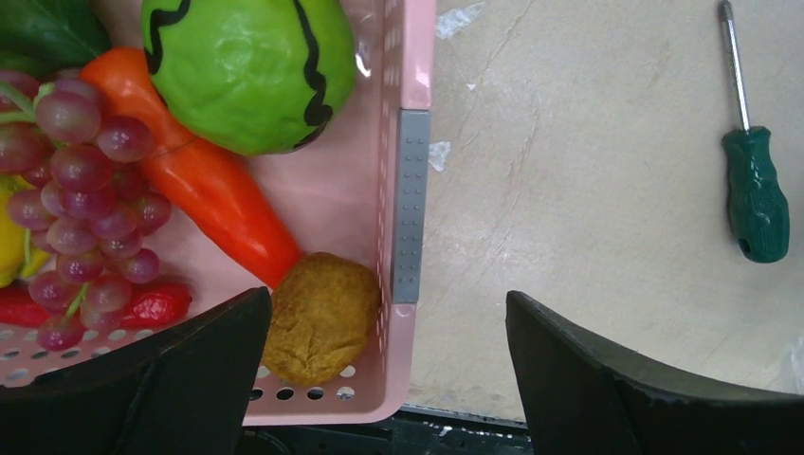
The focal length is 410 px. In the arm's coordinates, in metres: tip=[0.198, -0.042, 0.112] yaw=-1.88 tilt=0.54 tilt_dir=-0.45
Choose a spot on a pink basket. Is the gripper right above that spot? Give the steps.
Pink basket: at (344, 187)
Where the gripper would land: (384, 261)
Error right in the image ≈ -0.021 m
Error up in the image ≈ 0.020 m
Image right, in the arm's axes = (cos(yaw), sin(yaw)) = (cos(-1.88), sin(-1.88)) = (-0.304, -0.953)
Image up, in the arm's axes = (-sin(yaw), cos(yaw)) = (0.953, -0.304)
Move = error right · image right + error up · image up = -0.021 · (-0.304, -0.953) + 0.020 · (0.953, -0.304) = (0.025, 0.014) m
New position = tip + move = (0.198, -0.042) + (0.025, 0.014) = (0.223, -0.028) m
Length of the move = √(0.025² + 0.014²) = 0.029 m
Lined up (within 0.02 m)? 0.029 ≥ 0.02, so no
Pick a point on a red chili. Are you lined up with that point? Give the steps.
Red chili: at (157, 307)
Where the gripper would land: (384, 261)
Error right in the image ≈ -0.127 m
Error up in the image ≈ -0.044 m
Image right, in the arm's axes = (cos(yaw), sin(yaw)) = (cos(-1.88), sin(-1.88)) = (-0.304, -0.953)
Image up, in the arm's axes = (-sin(yaw), cos(yaw)) = (0.953, -0.304)
Move = error right · image right + error up · image up = -0.127 · (-0.304, -0.953) + (-0.044) · (0.953, -0.304) = (-0.003, 0.134) m
New position = tip + move = (0.198, -0.042) + (-0.003, 0.134) = (0.195, 0.092) m
Length of the move = √((-0.003)² + 0.134²) = 0.134 m
Lined up (within 0.02 m)? 0.134 ≥ 0.02, so no
